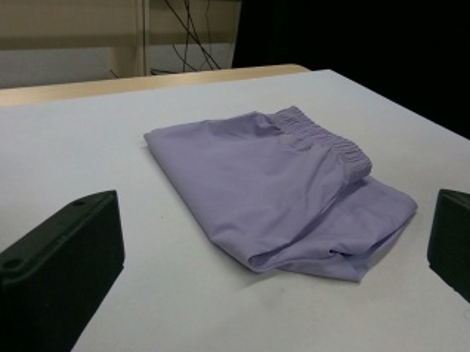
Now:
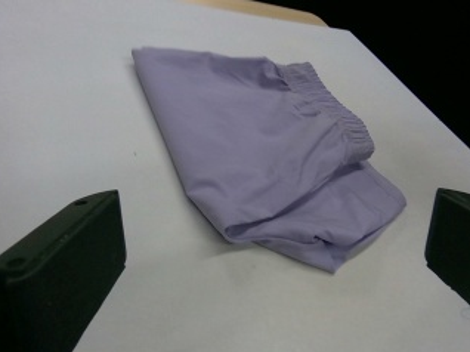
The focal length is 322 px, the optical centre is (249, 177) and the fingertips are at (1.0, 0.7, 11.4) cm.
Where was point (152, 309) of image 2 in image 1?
[198, 342]
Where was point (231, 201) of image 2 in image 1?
[250, 236]
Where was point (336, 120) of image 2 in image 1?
[329, 147]
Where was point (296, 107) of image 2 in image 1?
[291, 145]
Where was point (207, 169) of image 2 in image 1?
[224, 214]
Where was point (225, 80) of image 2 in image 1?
[225, 139]
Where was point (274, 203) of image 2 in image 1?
[288, 230]
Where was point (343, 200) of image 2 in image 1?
[354, 215]
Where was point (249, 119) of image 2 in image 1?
[252, 165]
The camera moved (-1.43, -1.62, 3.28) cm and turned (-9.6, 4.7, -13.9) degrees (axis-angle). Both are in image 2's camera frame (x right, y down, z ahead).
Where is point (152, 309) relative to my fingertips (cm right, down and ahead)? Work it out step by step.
Match in image 1: (198, 342)
Lens distortion: small
With the camera's turn undone = (198, 342) rotated by (9.6, -4.7, 13.9) degrees = (144, 263)
Disparity in y = 263 − 309 = -46 px
Pixels from centre = 263 − 177 = 86 px
Depth = (focal length × move down − pixels from centre × move ahead) / disparity = (322 × (-1.62) − 86 × 3.28) / (-46) = (-521.64 − 282.08) / (-46) = -803.72 / (-46) = 17.5 cm
Right of the camera = (x − centre x) × depth / focal length = (152 − 249) × 17.5 / 322 = -5.3 cm
Down from the camera = (y − centre y) × depth / focal length = (309 − 177) × 17.5 / 322 = 7.2 cm
Offset = (right, down, depth) − fingertips = (-5.3, 7.2, 17.5) − (1.0, 0.7, 11.4) = (-6.3, 6.5, 6.1) cm
Between the fingers? no
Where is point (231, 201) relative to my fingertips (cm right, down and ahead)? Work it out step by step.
Match in image 1: (250, 236)
Lens distortion: small
With the camera's turn undone = (250, 236) rotated by (9.6, -4.7, 13.9) degrees = (216, 177)
Disparity in y = 177 − 201 = -24 px
Pixels from centre = 177 − 177 = 0 px
Depth = (focal length × move down − pixels from centre × move ahead) / disparity = (322 × (-1.62) − 0 × 3.28) / (-24) = (-521.64 − 0) / (-24) = -521.64 / (-24) = 21.7 cm
Right of the camera = (x − centre x) × depth / focal length = (231 − 249) × 21.7 / 322 = -1.2 cm
Down from the camera = (y − centre y) × depth / focal length = (201 − 177) × 21.7 / 322 = 1.6 cm
Offset = (right, down, depth) − fingertips = (-1.2, 1.6, 21.7) − (1.0, 0.7, 11.4) = (-2.2, 0.9, 10.3) cm
Between the fingers? no
